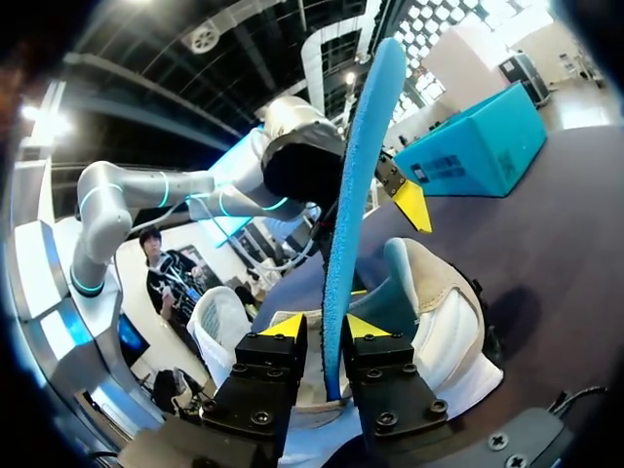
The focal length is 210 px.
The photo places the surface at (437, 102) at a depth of 189.1 in.
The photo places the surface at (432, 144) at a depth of 13.4 in.
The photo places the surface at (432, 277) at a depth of 4.0 in.
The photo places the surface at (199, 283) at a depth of 56.1 in.
